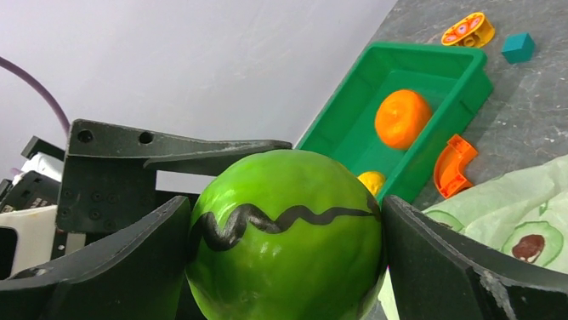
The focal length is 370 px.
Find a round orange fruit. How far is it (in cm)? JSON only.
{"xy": [404, 115], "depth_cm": 48.5}
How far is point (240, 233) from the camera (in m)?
0.12
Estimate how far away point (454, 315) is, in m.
0.08
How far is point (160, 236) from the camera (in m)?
0.11
